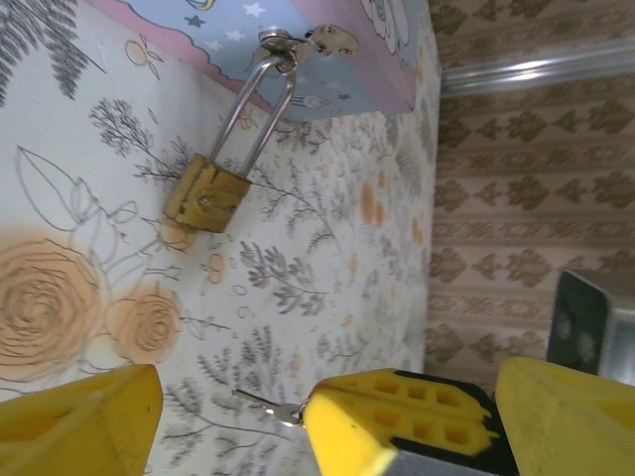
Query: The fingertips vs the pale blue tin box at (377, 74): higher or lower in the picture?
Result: lower
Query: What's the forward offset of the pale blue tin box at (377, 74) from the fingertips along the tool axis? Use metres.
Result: ~0.103 m
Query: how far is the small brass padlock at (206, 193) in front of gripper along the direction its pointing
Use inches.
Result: ~2.6 in
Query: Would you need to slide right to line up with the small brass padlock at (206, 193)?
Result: no
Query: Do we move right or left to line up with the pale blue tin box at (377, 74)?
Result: right
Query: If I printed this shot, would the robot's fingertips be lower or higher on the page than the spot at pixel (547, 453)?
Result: higher
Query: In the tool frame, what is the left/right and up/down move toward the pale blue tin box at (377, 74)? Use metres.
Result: right: 0.021 m, up: 0.063 m
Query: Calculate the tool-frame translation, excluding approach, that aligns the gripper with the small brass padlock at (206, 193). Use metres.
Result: left: 0.044 m, up: 0.024 m
